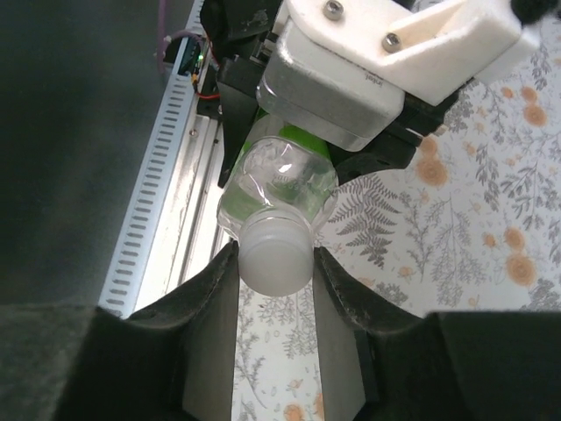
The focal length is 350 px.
Question: How much distance separates the camera from the point at (x=361, y=53) in centimetres?
Answer: Somewhere near 9.7 cm.

Question: Of the two, the point at (x=296, y=254) and the point at (x=538, y=243), which is closest to the camera?
Answer: Closer: the point at (x=296, y=254)

Question: Depth of the point at (x=90, y=76) from the viewer in centimetres?
Answer: About 47.5 cm.

Question: Judging from the image, how far is the point at (x=361, y=53) from the point at (x=78, y=236) in centimetres?
Answer: It comes to 41.0 cm.

Question: If I'm looking through this camera, how far away is the whitish cap at pixel (x=273, y=250) in centimetres?
Answer: 13.9 cm or so.

Question: Could you tell me how far apart the whitish cap at pixel (x=273, y=250) and the point at (x=543, y=184) really are in centimetres?
Answer: Just about 53.6 cm.

